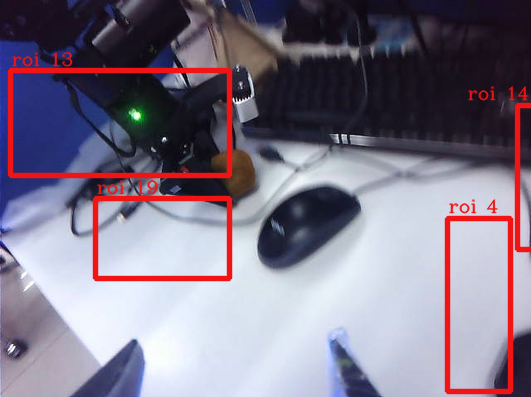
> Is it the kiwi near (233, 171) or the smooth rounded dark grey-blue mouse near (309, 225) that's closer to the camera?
The smooth rounded dark grey-blue mouse.
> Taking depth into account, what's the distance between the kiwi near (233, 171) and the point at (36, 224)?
~33.4 cm
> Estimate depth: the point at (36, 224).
The depth is 54.8 cm.
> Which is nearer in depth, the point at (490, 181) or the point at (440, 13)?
Closer: the point at (490, 181)
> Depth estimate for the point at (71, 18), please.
The camera is 29.0 cm from the point at (71, 18).
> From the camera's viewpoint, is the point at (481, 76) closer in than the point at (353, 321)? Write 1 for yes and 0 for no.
0
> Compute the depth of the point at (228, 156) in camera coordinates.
Looks like 41.9 cm.
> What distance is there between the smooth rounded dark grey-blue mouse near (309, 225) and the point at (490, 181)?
I'd say 17.0 cm.
